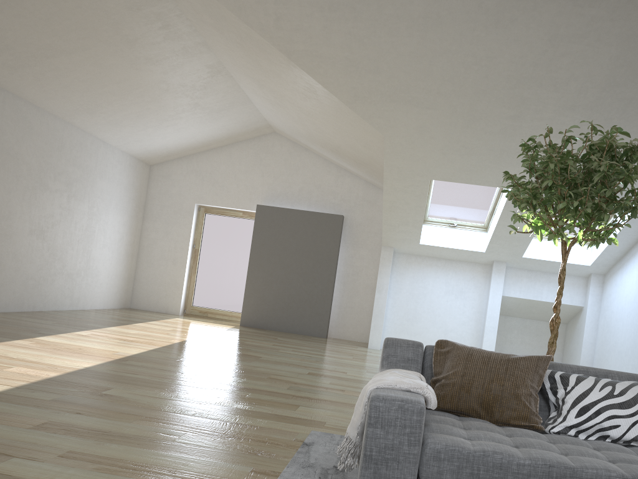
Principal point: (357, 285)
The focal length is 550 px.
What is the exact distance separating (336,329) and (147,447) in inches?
299

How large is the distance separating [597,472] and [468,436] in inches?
18.3

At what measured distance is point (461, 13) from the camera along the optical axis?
15.9ft

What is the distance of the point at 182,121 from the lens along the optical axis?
896 cm

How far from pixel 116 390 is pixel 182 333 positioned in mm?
3899

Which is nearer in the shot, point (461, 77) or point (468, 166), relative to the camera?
point (461, 77)

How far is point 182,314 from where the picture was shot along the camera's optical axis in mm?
10686

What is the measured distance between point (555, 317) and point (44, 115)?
7.39 m

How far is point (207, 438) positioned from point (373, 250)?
747 centimetres

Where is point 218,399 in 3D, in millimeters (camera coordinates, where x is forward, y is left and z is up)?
(3953, 993, -814)

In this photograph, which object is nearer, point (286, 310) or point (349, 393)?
point (349, 393)

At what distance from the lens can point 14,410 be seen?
3.01 m

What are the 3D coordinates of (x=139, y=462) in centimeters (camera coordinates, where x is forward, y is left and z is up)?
(249, 98, -80)

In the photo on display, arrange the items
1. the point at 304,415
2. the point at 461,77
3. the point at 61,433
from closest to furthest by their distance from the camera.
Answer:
the point at 61,433 < the point at 304,415 < the point at 461,77

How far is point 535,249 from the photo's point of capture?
8.77 m

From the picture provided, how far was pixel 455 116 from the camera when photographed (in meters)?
6.05

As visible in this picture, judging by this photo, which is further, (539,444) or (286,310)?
(286,310)

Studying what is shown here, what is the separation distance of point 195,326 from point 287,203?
296 centimetres

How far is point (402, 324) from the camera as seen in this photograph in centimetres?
932

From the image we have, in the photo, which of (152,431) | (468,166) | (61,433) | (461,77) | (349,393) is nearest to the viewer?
(61,433)

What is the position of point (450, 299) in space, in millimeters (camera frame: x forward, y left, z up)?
(9257, -1565, -228)

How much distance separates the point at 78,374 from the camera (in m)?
4.14

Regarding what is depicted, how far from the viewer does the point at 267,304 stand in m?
10.1
